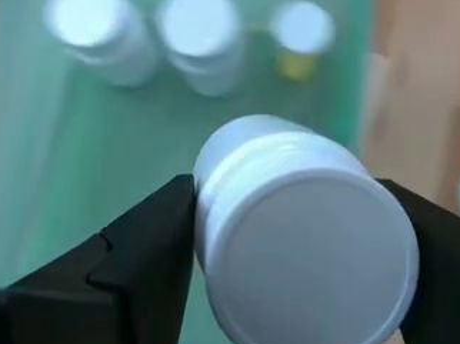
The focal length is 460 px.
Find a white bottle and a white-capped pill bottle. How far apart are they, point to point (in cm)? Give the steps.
White bottle: at (93, 19), depth ≈ 21.9 cm
White-capped pill bottle: at (306, 234), depth ≈ 7.5 cm
Gap across the image ≈ 10.7 cm
Depth gap = 21.9 - 7.5 = 14.4 cm
Straight-line distance = √(gap across the image² + depth gap²) = √(10.7² + 14.4²) = 17.9 cm
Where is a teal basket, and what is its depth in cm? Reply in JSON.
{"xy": [75, 144], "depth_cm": 28.4}
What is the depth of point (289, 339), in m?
0.076
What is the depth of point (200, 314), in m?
0.266
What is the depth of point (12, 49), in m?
0.298
